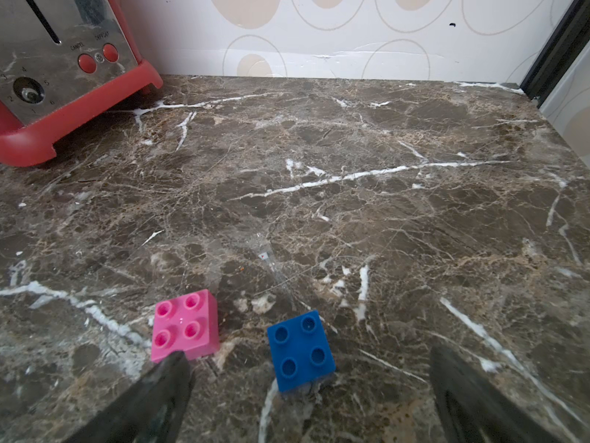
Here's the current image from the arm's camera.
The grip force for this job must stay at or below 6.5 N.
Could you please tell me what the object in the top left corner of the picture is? It is a silver metal appliance with red trim that looks like a toaster.
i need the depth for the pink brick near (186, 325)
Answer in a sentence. The camera is separated from the pink brick near (186, 325) by 14.7 cm.
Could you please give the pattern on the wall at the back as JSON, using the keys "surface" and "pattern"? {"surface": "wall", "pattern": "beige circles on white"}
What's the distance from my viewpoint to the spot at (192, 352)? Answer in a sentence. Along the camera's viewing axis, the spot at (192, 352) is 14.6 cm out.
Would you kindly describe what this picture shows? A pink and a blue toy brick sit on a brown marbled worktop, with a silver and red appliance at the back left, a patterned pale wall behind, and dark gripper fingers at the bottom edge.
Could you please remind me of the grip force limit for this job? 6.5 N
